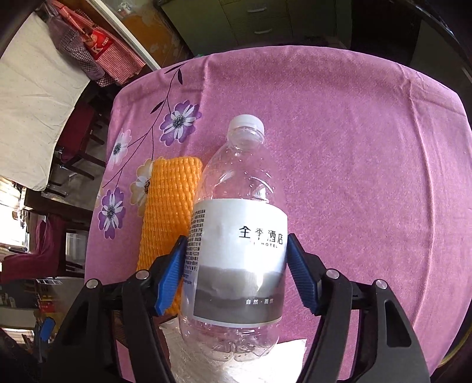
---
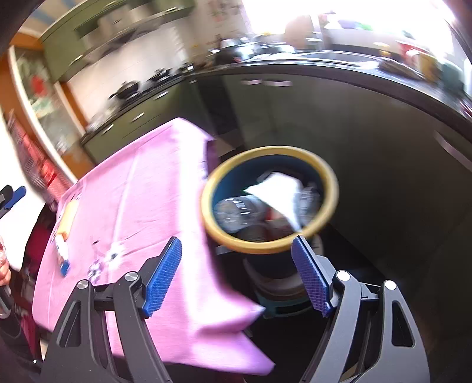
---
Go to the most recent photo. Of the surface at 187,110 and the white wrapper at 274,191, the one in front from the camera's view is the white wrapper at 274,191.
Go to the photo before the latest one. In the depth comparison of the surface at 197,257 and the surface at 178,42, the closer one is the surface at 197,257.
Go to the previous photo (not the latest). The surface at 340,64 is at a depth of 141 millimetres.
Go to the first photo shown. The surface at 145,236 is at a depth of 149 millimetres.
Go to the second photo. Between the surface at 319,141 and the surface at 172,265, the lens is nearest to the surface at 172,265.
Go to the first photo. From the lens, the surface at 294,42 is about 1045 millimetres away.
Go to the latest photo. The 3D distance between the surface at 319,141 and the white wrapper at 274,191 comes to 373 millimetres.
